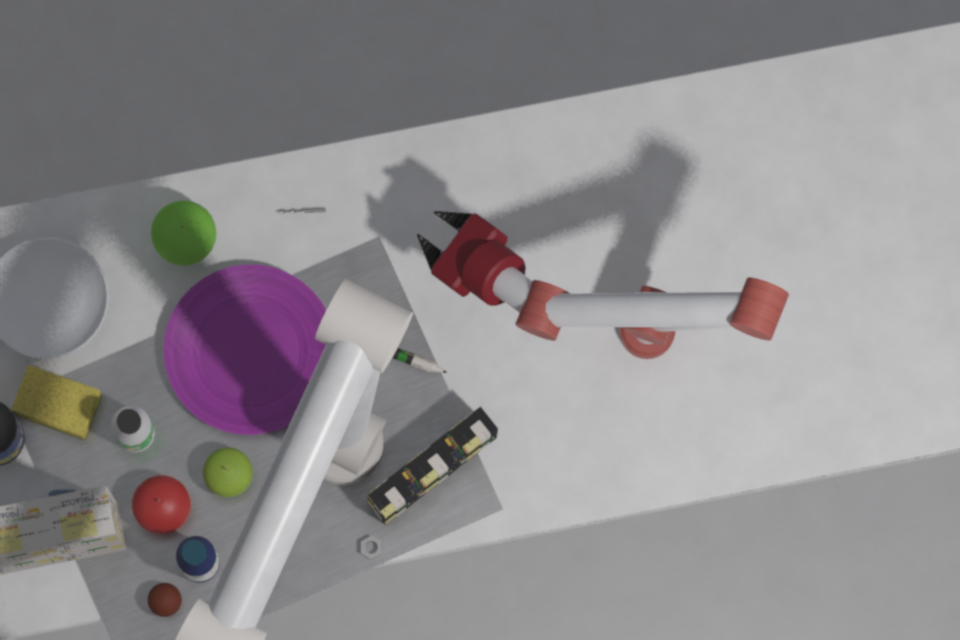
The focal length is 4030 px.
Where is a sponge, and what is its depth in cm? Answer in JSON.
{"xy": [56, 402], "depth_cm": 502.0}
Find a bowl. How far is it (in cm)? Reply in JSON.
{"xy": [51, 297], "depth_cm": 507.9}
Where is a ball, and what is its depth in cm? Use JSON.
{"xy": [164, 599], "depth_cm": 498.0}
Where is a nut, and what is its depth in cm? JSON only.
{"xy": [374, 554], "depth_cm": 502.2}
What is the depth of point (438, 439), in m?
4.967
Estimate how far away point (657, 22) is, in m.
5.910
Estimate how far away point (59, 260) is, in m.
5.082
